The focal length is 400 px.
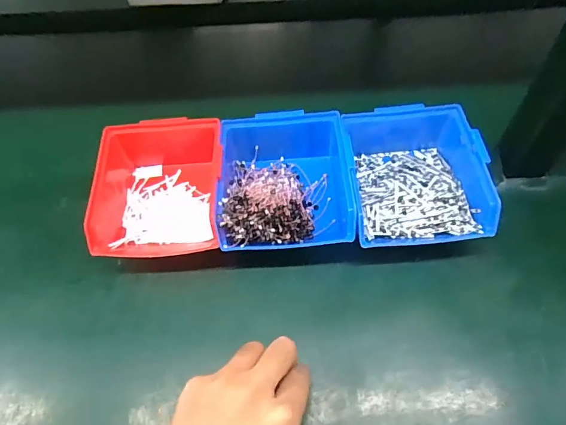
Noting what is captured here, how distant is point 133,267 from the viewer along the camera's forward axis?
402 millimetres

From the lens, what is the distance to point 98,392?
352 millimetres

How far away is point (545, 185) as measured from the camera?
43.4cm

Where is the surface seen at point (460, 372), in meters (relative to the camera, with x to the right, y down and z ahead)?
(0.148, 0.133, 0.332)

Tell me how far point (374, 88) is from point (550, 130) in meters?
0.89

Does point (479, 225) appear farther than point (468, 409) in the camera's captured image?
Yes

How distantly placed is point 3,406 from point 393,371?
0.33 meters

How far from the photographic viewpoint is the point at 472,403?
1.040 feet

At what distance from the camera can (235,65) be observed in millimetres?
1209

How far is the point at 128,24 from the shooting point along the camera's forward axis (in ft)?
3.49

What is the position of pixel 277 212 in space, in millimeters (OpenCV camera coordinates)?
(-4, 0, 345)

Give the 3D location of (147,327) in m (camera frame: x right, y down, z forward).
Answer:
(-0.129, 0.109, 0.380)

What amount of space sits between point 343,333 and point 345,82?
1012mm

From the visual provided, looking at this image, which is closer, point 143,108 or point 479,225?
point 479,225

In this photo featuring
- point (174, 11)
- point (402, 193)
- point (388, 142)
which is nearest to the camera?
point (402, 193)

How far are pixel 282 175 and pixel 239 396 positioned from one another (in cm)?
23.9

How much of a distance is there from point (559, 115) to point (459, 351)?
218mm

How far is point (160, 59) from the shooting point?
1.14 m

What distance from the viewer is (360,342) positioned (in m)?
0.35

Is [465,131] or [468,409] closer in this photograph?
[468,409]

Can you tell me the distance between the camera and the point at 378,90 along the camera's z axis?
1190 millimetres

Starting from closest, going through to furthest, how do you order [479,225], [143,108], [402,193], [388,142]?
[479,225], [402,193], [388,142], [143,108]

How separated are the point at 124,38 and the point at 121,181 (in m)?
0.83
